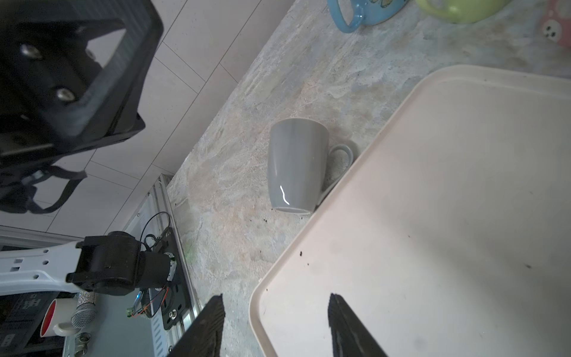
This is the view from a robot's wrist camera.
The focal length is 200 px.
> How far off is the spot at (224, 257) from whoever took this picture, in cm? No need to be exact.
35 cm.
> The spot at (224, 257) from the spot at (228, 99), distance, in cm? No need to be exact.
roughly 38 cm
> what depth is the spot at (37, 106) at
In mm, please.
Somewhere near 103 mm.
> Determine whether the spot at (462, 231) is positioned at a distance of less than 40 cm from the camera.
Yes
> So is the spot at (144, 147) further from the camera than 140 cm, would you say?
No
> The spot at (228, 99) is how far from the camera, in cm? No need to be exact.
It's about 53 cm away.
